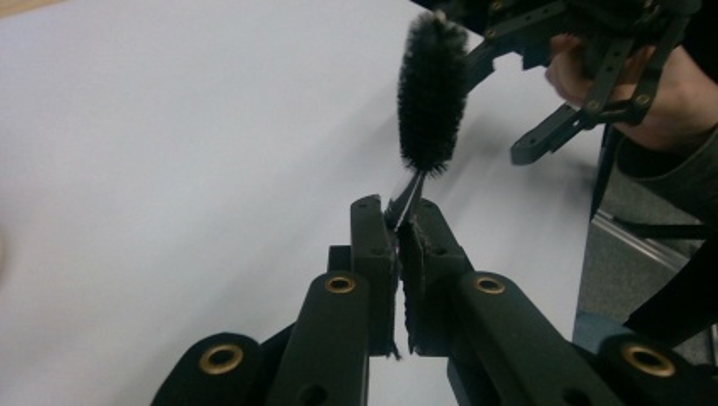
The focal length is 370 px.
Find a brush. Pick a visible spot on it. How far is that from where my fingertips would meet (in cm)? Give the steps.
Where the fingertips would meet: pixel (390, 227), depth ~ 11.4 cm
Brush: pixel (432, 90), depth ~ 7.5 cm
Ahead = object depth - fingertip depth = 7.5 - 11.4 = -3.9 cm
Right of the fingertips ~ 0.5 cm
Down from the fingertips ~ -3.1 cm
Total distance = sqrt(ahead**2 + right**2 + down**2) = sqrt((-3.9)**2 + 0.5**2 + (-3.1)**2) = 5.0 cm
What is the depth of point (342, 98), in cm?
34.5
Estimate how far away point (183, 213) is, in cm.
23.6
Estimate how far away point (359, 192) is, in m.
0.284
